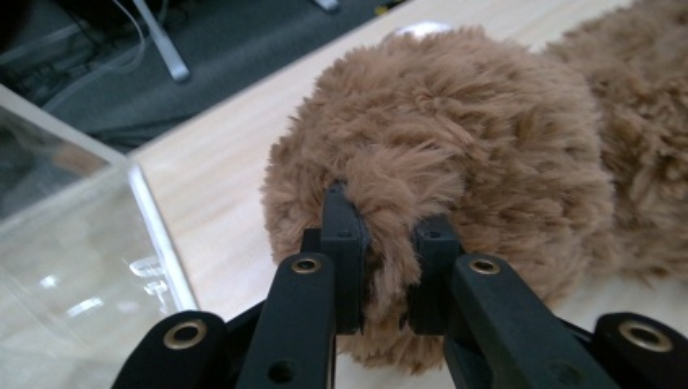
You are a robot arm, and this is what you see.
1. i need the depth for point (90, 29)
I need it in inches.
71.8 inches
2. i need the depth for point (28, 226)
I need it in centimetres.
28.1 centimetres
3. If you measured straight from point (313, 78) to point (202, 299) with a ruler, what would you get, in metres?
0.221 metres
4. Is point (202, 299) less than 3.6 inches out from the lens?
no
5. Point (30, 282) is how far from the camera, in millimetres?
249 millimetres
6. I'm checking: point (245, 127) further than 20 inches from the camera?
no
